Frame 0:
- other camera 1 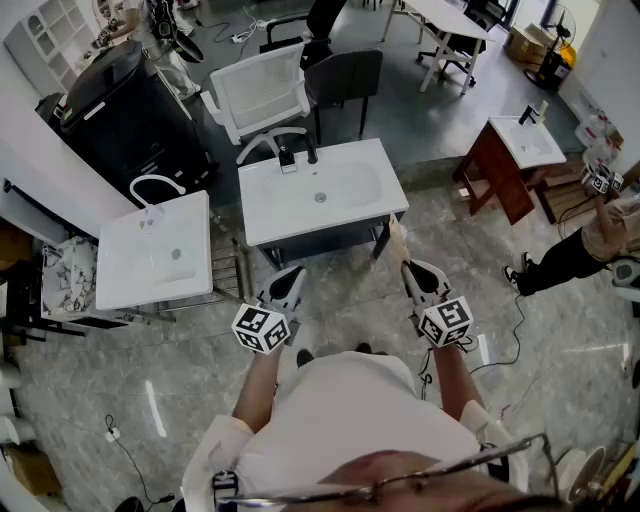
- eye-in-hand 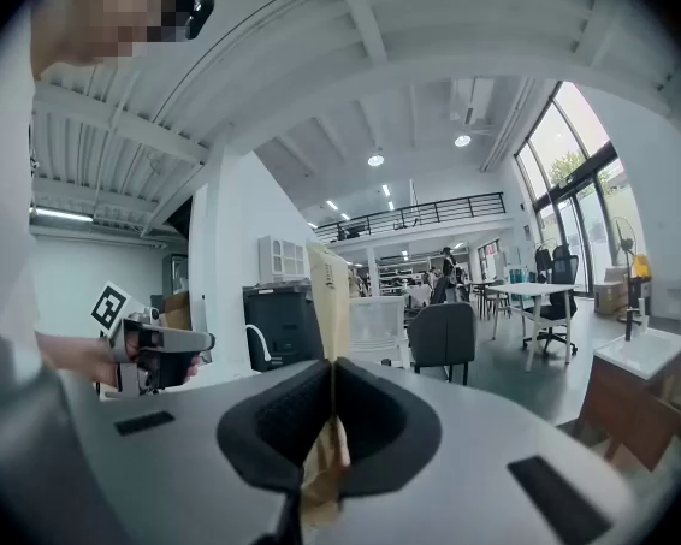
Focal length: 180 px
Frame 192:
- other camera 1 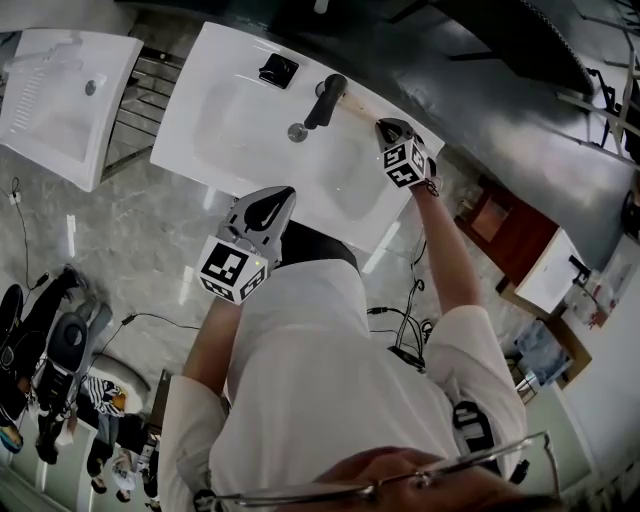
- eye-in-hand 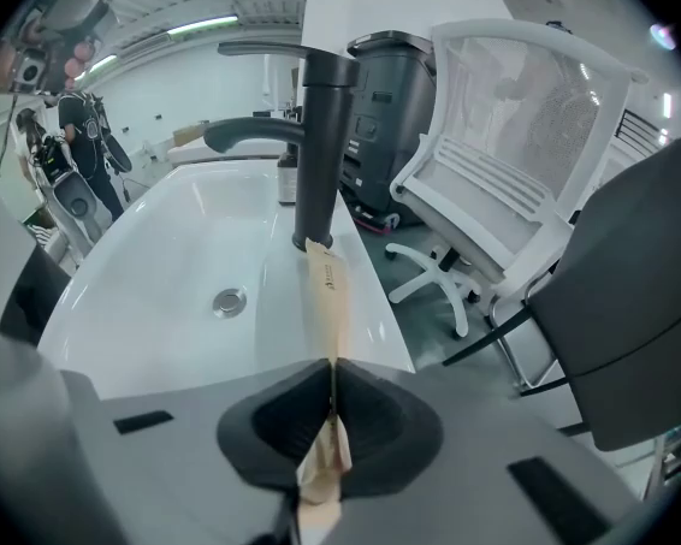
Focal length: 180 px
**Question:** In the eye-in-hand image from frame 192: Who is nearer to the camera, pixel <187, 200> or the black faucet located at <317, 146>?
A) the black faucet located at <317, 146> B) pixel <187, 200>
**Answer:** A

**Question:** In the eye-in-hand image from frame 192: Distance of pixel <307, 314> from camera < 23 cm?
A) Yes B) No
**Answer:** A

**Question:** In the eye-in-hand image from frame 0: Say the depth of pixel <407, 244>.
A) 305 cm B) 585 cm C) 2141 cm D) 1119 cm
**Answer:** B

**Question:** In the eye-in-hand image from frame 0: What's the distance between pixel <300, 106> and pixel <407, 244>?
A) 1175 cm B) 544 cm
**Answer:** B

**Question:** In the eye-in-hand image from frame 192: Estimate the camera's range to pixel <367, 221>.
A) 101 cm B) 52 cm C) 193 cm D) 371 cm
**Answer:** A

